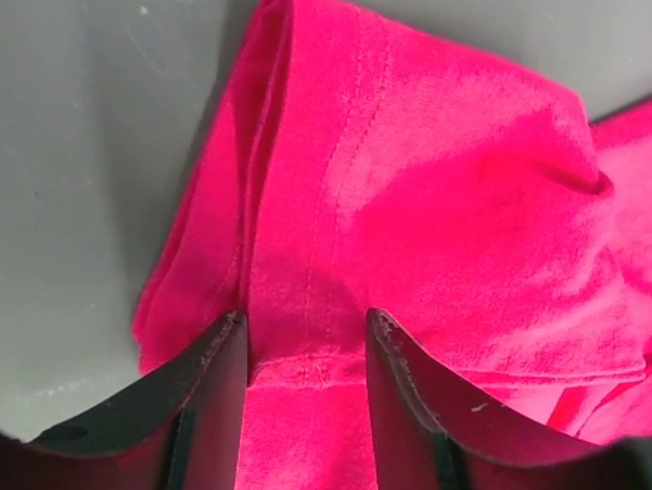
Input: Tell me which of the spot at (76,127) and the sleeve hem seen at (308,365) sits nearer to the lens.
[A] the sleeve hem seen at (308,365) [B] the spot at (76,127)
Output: B
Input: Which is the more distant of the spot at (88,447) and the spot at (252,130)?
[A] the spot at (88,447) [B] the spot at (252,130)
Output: B
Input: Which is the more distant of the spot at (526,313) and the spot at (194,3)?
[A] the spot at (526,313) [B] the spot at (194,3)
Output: A
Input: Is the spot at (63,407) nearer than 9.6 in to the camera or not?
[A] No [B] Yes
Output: B
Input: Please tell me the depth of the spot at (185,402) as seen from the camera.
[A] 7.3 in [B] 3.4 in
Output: B
